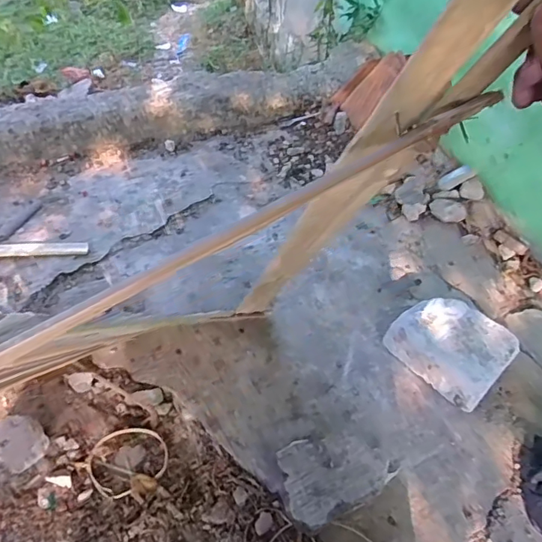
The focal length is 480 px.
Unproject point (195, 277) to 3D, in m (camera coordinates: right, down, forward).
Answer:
(-0.195, 0.016, 1.242)

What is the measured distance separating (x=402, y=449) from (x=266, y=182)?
3.000 feet

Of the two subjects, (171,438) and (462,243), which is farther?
(462,243)

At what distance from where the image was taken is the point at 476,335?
3.389 feet

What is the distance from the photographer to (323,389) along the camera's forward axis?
1014 millimetres

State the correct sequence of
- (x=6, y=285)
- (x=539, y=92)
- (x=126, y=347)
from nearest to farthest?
(x=539, y=92) < (x=126, y=347) < (x=6, y=285)

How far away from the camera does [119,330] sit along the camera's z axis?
104.2 cm

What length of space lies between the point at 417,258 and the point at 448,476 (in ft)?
2.039

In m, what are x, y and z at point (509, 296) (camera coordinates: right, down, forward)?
(0.644, 0.069, 1.298)

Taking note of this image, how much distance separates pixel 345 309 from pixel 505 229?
60.9 cm

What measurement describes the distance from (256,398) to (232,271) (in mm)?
378

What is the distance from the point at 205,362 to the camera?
3.391 ft

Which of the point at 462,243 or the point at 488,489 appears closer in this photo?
the point at 488,489

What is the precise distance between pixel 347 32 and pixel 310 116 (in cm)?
55.8

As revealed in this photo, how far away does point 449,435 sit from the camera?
0.972 m

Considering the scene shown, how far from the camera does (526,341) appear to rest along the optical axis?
1.193 meters

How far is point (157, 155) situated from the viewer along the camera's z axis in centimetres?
158.8

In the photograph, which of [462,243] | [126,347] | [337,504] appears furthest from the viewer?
[462,243]

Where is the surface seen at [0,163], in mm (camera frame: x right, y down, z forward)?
(-810, -323, 1437)

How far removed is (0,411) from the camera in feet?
3.087

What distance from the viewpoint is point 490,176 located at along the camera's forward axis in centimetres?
148.3

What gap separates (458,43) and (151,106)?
4.984 ft

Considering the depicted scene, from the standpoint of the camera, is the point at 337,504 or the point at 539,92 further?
the point at 337,504
